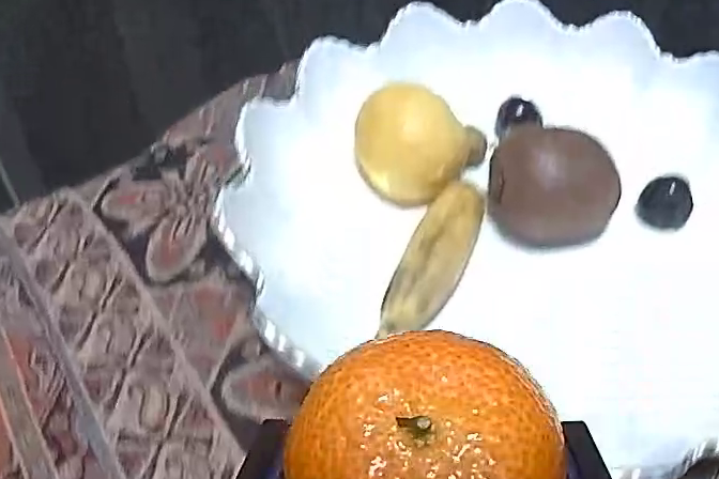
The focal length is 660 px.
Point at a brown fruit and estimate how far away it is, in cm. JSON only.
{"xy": [552, 184], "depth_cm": 29.3}
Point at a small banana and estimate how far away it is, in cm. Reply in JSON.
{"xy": [431, 255], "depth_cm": 27.6}
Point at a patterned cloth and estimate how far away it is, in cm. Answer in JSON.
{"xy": [3, 400], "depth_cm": 25.8}
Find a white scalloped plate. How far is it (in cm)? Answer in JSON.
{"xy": [698, 336], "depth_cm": 28.2}
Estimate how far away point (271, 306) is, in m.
0.23
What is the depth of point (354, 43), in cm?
51.4
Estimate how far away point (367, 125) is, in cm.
31.4
